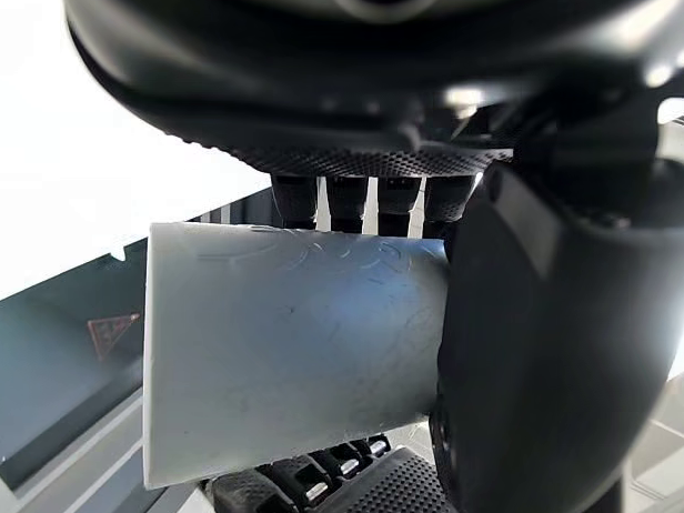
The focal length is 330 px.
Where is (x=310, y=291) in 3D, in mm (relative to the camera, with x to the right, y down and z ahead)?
(-8, 9, 85)

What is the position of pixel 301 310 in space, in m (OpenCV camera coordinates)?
(-0.010, 0.013, 0.082)

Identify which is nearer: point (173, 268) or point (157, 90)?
point (157, 90)

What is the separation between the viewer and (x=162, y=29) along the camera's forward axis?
0.154ft

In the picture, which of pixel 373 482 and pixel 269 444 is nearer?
pixel 269 444

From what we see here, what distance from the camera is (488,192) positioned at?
0.06 m

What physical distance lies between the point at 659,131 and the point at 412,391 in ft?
0.25

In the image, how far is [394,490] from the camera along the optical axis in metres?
0.14

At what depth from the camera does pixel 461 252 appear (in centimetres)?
6.9

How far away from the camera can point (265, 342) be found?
7.8 centimetres

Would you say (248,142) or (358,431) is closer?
(248,142)

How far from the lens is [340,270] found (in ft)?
0.30

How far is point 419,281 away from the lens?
9.5 centimetres

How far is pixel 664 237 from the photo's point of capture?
0.138 ft

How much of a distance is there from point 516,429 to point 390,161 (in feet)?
0.19

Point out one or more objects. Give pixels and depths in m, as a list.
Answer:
- white panel (289, 351): 0.080 m

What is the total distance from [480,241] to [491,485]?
4.9cm
